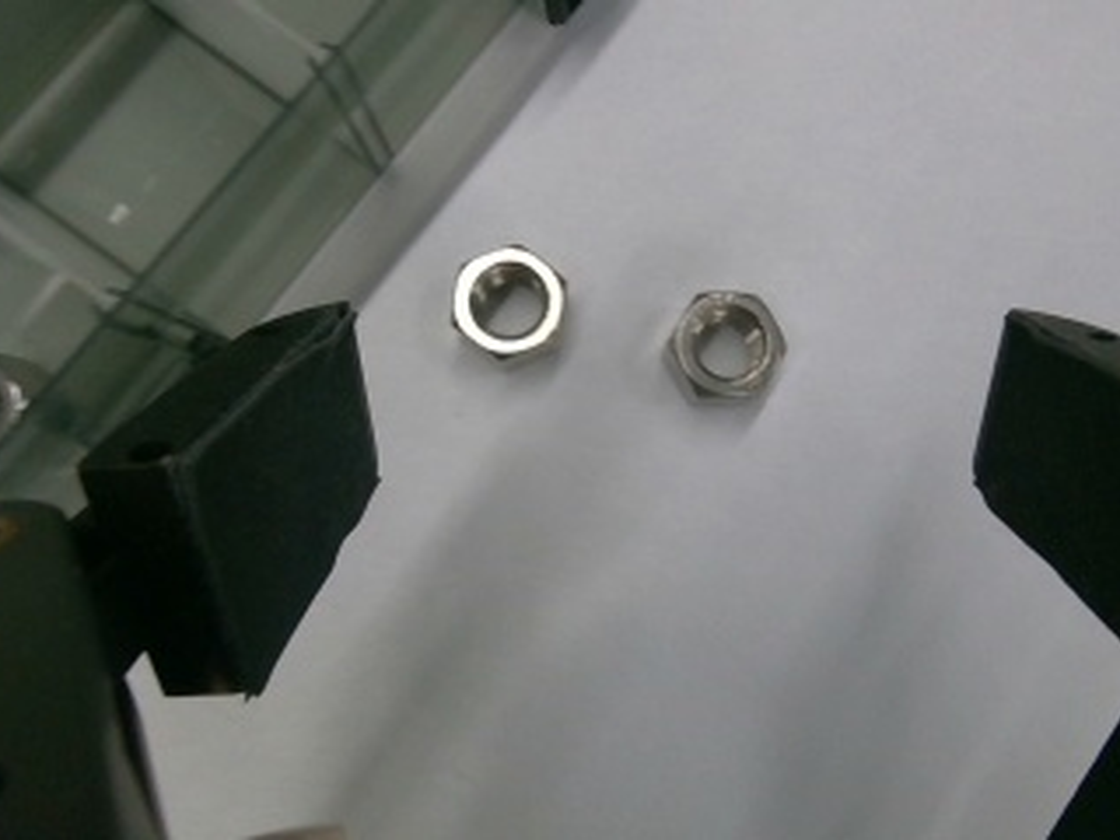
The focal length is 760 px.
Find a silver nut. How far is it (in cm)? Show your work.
Position in the image: (722, 309)
Opposite edges: (670, 346), (785, 346)
Size in the image = 785 − 670 = 115 px
Actual size ≈ 2.2 cm
Distance = focal length × actual size ÷ size in the image = 760 × 2.2 ÷ 115 = 14.5 cm
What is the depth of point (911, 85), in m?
0.17
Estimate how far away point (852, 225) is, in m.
0.16
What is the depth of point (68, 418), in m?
0.11
